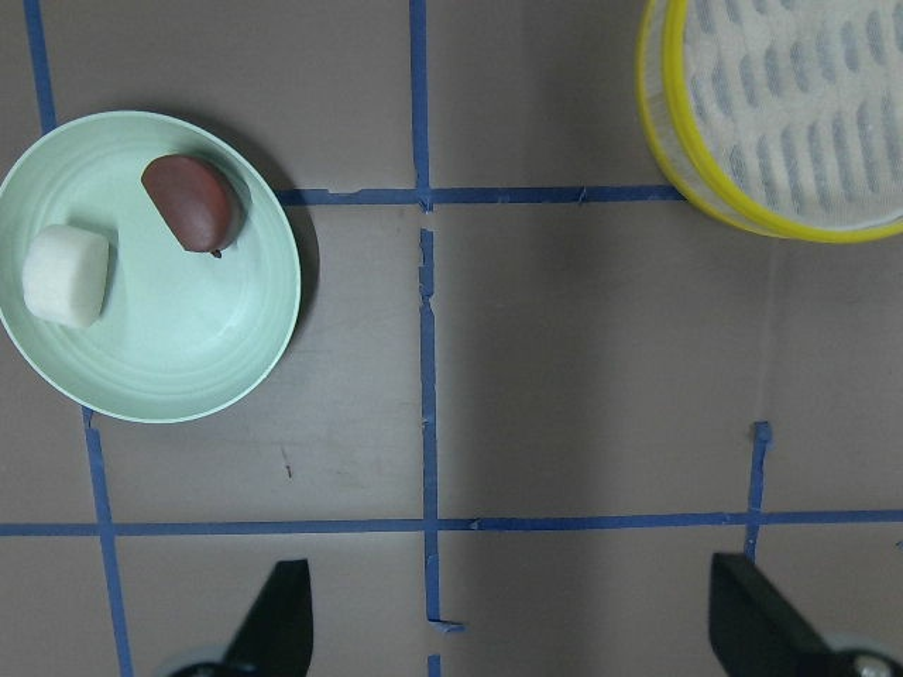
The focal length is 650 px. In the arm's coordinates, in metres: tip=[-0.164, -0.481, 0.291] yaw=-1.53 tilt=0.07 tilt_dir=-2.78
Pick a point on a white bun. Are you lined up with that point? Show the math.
White bun: pixel (65, 275)
Going straight down, the gripper lands at: (466, 347)
Gap right in the image: about -0.248 m
Gap up in the image: about 0.060 m
Image right, in the arm's axes = (cos(yaw), sin(yaw)) = (cos(-1.53), sin(-1.53)) = (0.041, -0.999)
Image up, in the arm's axes = (-sin(yaw), cos(yaw)) = (0.999, 0.041)
Move = gap right * image right + gap up * image up = -0.248 * (0.041, -0.999) + 0.060 * (0.999, 0.041) = (0.050, 0.250) m
Goal = tip + move = (-0.164, -0.481) + (0.050, 0.250) = (-0.114, -0.231) m
Length of the move = sqrt(0.050^2 + 0.250^2) = 0.255 m
Lined up (within 0.02 m)? 0.255 >= 0.02, so no
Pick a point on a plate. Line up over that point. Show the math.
Plate: pixel (213, 354)
Going straight down, the gripper lands at: (466, 347)
Gap right in the image: about -0.175 m
Gap up in the image: about 0.001 m
Image right, in the arm's axes = (cos(yaw), sin(yaw)) = (cos(-1.53), sin(-1.53)) = (0.041, -0.999)
Image up, in the arm's axes = (-sin(yaw), cos(yaw)) = (0.999, 0.041)
Move = gap right * image right + gap up * image up = -0.175 * (0.041, -0.999) + 0.001 * (0.999, 0.041) = (-0.006, 0.175) m
Goal = tip + move = (-0.164, -0.481) + (-0.006, 0.175) = (-0.170, -0.306) m
Length of the move = sqrt((-0.006)^2 + 0.175^2) = 0.175 m
Already lined up (within 0.02 m)? 0.175 >= 0.02, so no
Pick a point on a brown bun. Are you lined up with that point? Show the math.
Brown bun: pixel (189, 200)
Going straight down, the gripper lands at: (466, 347)
Gap right in the image: about -0.166 m
Gap up in the image: about 0.103 m
Image right, in the arm's axes = (cos(yaw), sin(yaw)) = (cos(-1.53), sin(-1.53)) = (0.041, -0.999)
Image up, in the arm's axes = (-sin(yaw), cos(yaw)) = (0.999, 0.041)
Move = gap right * image right + gap up * image up = -0.166 * (0.041, -0.999) + 0.103 * (0.999, 0.041) = (0.096, 0.170) m
Goal = tip + move = (-0.164, -0.481) + (0.096, 0.170) = (-0.068, -0.311) m
Length of the move = sqrt(0.096^2 + 0.170^2) = 0.195 m
Lined up (within 0.02 m)? 0.195 >= 0.02, so no
